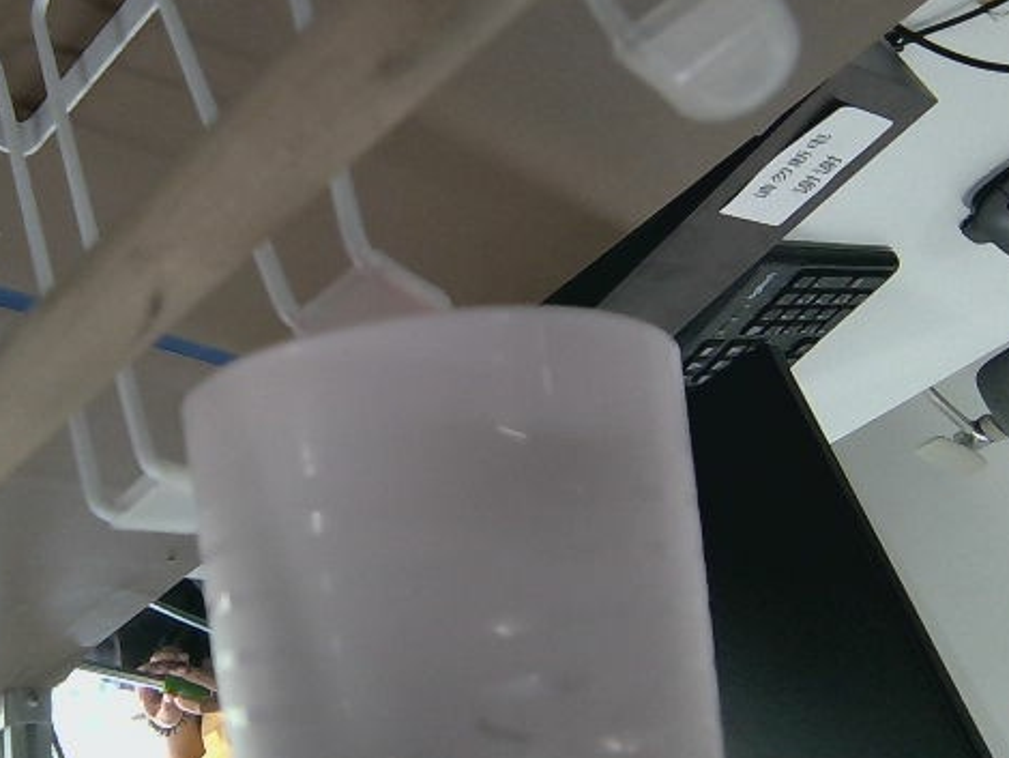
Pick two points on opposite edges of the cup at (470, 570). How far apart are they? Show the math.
Physical size ≈ 6.5 cm
Endpoints: (207, 598), (700, 546)
Apparent size = √((700 - 207)² + (598 - 546)²) = 496 px
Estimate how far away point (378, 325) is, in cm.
11.7
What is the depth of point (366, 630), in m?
0.112
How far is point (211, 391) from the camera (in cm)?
13.1
